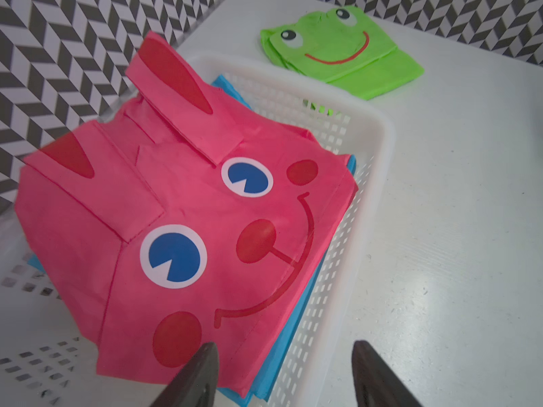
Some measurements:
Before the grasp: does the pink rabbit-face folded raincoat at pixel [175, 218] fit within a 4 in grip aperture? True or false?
False

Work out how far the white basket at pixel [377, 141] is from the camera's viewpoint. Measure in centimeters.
23.7

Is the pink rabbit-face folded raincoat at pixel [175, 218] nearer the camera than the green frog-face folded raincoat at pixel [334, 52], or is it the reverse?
pink rabbit-face folded raincoat

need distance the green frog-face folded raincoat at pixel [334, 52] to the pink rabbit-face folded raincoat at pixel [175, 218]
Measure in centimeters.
39.5

